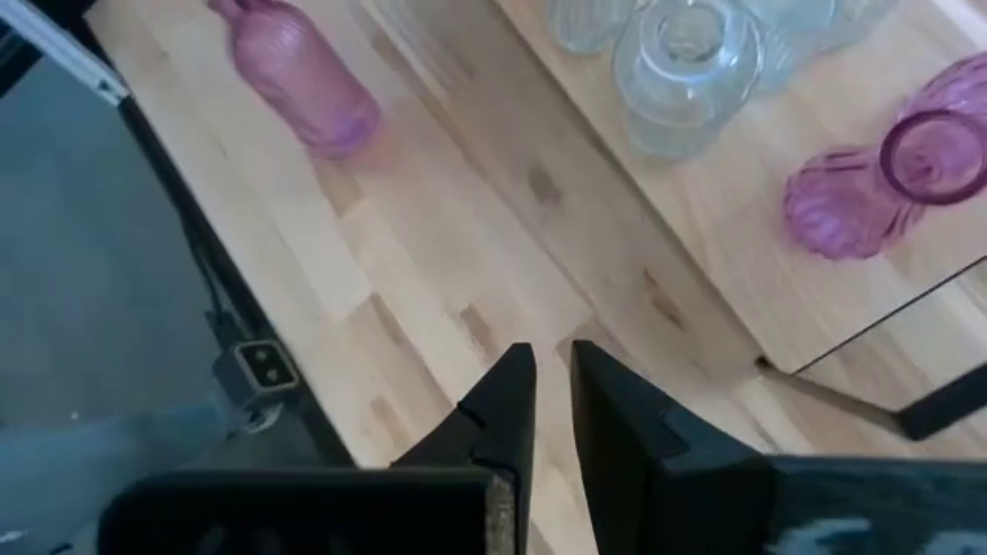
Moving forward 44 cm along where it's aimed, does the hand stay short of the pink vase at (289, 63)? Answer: no
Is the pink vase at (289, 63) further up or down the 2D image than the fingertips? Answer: up
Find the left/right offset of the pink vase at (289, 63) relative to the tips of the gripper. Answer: 14.9 cm left
